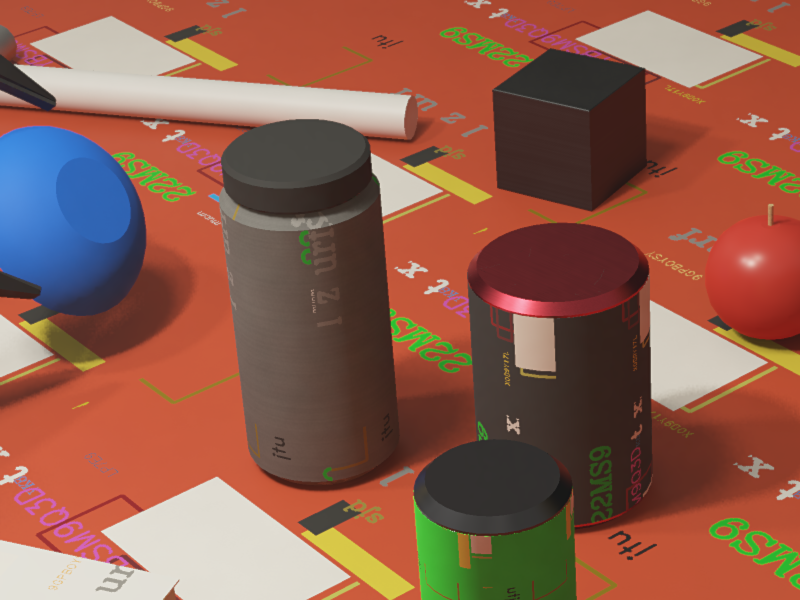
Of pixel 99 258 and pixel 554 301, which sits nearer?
pixel 554 301

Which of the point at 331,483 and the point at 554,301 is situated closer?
the point at 554,301

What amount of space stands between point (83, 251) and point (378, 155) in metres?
0.26

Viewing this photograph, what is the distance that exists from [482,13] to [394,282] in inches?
13.24

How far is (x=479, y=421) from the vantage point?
0.97 metres

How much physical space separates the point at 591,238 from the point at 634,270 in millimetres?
32

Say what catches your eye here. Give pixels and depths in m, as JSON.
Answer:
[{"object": "bowl", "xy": [68, 220], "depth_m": 1.071}, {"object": "can", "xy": [567, 357], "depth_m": 0.924}]

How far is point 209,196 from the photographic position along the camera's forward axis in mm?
1256

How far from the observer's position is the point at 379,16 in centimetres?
145.3

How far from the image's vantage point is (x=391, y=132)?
4.228 feet

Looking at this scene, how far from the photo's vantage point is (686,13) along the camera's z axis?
1426mm

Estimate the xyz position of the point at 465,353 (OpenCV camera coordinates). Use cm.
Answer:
(3.1, 2.5, 109.8)

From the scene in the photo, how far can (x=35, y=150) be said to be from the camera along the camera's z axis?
1.08 m

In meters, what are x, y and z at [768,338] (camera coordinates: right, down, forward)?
(0.171, 0.018, 1.079)

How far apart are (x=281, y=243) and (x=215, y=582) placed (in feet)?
0.47

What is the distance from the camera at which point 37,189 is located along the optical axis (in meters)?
1.07

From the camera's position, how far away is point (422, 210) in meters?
1.23

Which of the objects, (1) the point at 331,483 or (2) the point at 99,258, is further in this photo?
(2) the point at 99,258
